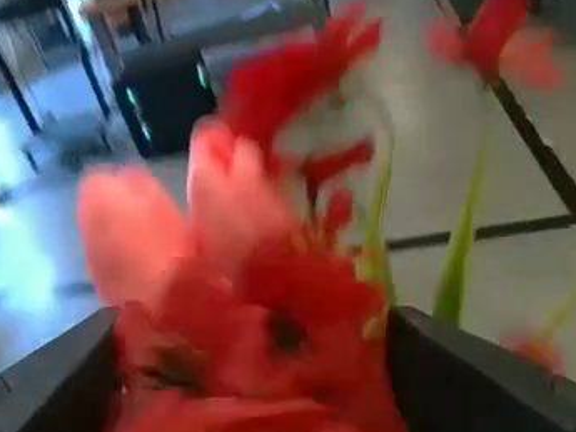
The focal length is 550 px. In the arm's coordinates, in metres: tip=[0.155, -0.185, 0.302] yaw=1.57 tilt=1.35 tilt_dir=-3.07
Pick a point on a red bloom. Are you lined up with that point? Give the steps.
Red bloom: pixel (247, 356)
Spot straight below the gripper: (269, 331)
Error right in the image ≈ -0.002 m
Error up in the image ≈ -0.015 m
Image right, in the arm's axes = (cos(yaw), sin(yaw)) = (cos(1.57), sin(1.57)) = (0.001, 1.000)
Image up, in the arm's axes = (-sin(yaw), cos(yaw)) = (-1.000, 0.001)
Move = error right × image right + error up × image up = -0.002 × (0.001, 1.000) + (-0.015) × (-1.000, 0.001) = (0.015, -0.002) m
Goal = tip + move = (0.155, -0.185) + (0.015, -0.002) = (0.170, -0.187) m
Distance to move = √(0.015² + (-0.002)²) = 0.015 m
Lined up (within 0.02 m)? 0.015 < 0.02, so yes
